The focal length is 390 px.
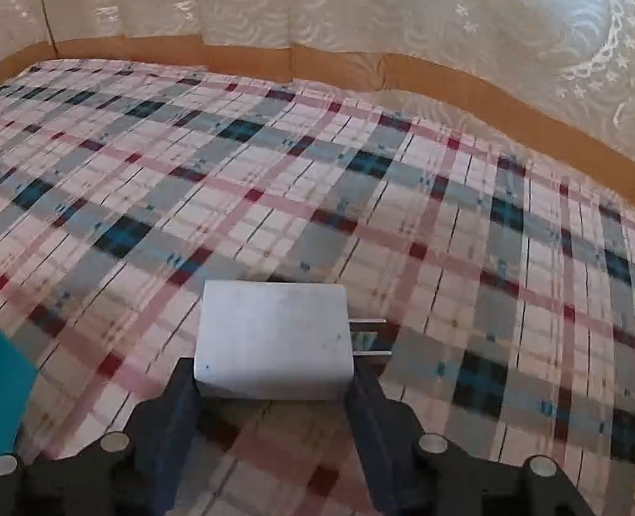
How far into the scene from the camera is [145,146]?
0.217m

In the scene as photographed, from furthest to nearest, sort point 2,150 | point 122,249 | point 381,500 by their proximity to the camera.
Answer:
point 2,150
point 122,249
point 381,500

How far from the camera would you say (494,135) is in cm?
25.4

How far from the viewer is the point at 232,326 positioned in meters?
0.117

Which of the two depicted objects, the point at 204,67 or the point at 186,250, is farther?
the point at 204,67

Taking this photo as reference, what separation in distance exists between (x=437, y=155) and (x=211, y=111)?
0.154 m

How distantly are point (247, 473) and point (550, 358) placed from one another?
0.131 m

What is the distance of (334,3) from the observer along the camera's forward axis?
8.86 inches

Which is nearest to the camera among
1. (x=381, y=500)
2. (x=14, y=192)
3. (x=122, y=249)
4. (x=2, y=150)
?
(x=381, y=500)

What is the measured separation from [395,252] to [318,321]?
6.7 cm

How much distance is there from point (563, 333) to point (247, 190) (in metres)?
0.171

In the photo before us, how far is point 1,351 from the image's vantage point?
0.259ft

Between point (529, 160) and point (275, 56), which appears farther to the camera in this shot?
point (275, 56)

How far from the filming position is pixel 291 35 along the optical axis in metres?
0.253

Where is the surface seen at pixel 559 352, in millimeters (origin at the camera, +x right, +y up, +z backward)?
(110, -41, -145)

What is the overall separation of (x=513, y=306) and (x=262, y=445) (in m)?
0.123

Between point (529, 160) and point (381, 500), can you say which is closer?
point (381, 500)

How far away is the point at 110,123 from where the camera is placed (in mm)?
236

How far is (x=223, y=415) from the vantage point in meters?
0.117

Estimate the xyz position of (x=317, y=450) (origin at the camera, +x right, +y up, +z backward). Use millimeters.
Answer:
(1, -61, -113)

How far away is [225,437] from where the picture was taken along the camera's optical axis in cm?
11.2

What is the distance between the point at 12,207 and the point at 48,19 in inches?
12.08

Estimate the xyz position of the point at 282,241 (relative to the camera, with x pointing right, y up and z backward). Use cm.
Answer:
(-1.5, 0.7, -17.2)
